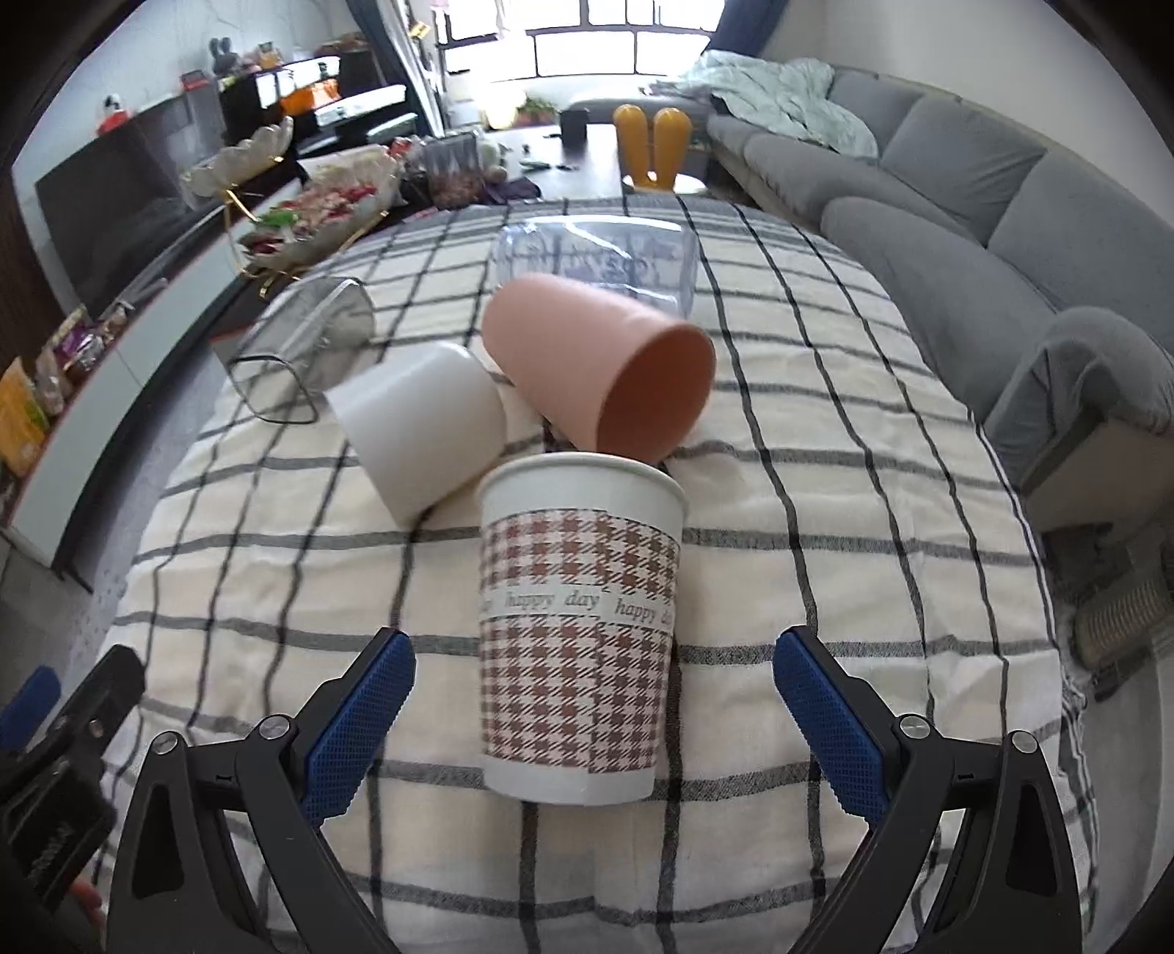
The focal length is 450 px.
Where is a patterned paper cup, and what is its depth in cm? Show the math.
Location: (580, 534)
Edges: (480, 628), (673, 628)
Apparent size = 673 - 480 = 193 px
Real size ~ 5.5 cm
Depth = focal length * real size / apparent size = 450 * 5.5 / 193 = 12.8 cm
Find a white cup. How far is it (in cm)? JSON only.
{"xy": [422, 419], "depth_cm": 16.3}
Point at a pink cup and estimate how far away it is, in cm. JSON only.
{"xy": [617, 372], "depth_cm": 15.6}
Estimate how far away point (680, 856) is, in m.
0.121
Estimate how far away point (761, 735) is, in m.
0.144
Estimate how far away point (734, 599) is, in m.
0.175
